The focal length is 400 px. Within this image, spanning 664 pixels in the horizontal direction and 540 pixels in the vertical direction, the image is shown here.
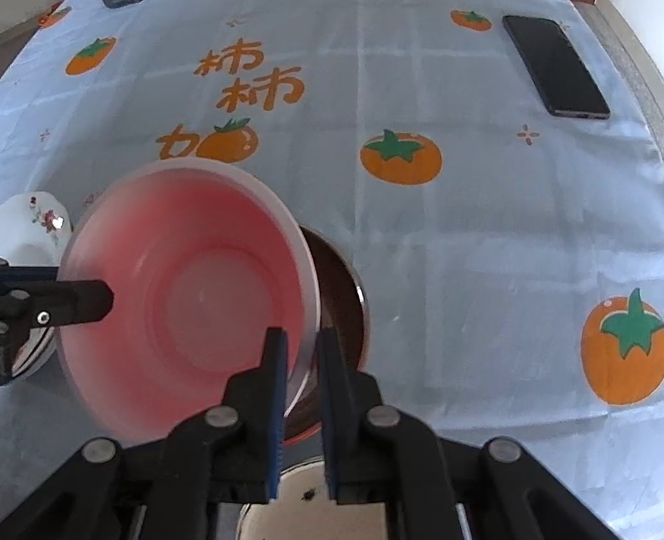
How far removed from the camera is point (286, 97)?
13.39 inches

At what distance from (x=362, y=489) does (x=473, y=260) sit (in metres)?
0.217

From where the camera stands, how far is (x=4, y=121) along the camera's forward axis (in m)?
0.417

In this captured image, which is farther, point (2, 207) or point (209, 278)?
point (2, 207)

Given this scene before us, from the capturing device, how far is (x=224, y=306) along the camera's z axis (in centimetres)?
18.0

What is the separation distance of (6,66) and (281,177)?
365.1 cm

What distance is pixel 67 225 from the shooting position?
25.8cm

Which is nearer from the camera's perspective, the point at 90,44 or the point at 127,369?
the point at 127,369

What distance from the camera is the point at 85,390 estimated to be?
0.140 meters

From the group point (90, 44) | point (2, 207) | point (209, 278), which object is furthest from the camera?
point (90, 44)

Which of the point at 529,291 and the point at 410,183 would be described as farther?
the point at 410,183

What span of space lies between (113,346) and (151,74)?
1.207ft

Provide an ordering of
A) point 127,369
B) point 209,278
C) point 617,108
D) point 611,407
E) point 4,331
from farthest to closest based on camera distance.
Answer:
point 617,108
point 611,407
point 209,278
point 127,369
point 4,331

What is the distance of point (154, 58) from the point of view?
40.5cm

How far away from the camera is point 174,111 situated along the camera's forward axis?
13.95 inches

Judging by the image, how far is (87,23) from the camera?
0.500 meters

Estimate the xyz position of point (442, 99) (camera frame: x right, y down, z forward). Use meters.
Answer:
(0.102, -0.150, 0.322)

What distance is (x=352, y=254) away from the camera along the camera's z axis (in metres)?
0.272

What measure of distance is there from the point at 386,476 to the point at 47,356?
277 millimetres

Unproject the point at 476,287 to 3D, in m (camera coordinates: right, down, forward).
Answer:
(0.097, 0.013, 0.253)

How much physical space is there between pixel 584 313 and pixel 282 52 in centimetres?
37.2

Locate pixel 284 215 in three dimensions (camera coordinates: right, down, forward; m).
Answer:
(-0.016, -0.019, 0.136)

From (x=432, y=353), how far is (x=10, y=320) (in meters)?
0.222
